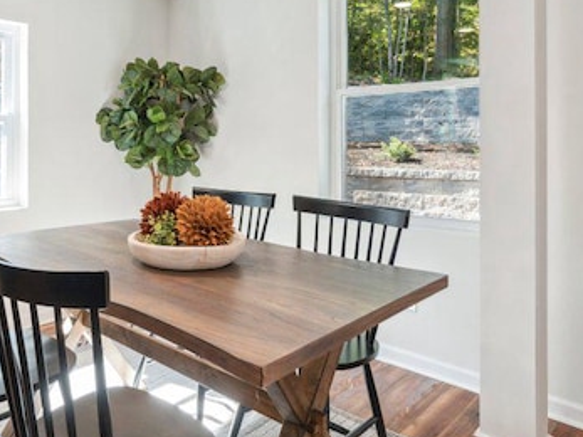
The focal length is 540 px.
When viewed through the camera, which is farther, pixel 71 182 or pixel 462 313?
pixel 71 182

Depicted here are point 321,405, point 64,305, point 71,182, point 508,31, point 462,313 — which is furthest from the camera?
point 71,182

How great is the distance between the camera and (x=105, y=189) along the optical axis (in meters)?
3.72

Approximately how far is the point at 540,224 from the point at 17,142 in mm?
2928

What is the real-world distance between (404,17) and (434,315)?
1617mm

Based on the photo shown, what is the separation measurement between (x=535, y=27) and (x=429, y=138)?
0.94 m

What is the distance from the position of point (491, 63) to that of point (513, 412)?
4.52 feet

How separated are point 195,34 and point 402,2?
1.58 metres

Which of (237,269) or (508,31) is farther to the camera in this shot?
(508,31)

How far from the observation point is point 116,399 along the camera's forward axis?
1507 mm

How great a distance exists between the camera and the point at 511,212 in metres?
2.22

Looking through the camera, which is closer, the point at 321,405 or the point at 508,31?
the point at 321,405

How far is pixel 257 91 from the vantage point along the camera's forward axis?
3.51 metres

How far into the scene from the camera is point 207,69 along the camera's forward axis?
3642mm

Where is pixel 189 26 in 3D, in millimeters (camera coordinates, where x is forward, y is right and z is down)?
(3885, -775, -1451)

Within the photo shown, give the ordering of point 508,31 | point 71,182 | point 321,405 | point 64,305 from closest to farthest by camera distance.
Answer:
point 64,305, point 321,405, point 508,31, point 71,182

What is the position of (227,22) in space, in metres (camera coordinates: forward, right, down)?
(3.63, -0.45, -1.37)

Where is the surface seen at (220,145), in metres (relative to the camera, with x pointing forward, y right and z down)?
(3.77, -0.51, -0.52)

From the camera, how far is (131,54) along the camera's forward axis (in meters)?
3.77

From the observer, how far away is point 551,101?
8.08 ft

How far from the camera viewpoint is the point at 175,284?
154 centimetres

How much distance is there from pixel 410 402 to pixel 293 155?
153 cm

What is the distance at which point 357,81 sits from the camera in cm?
321
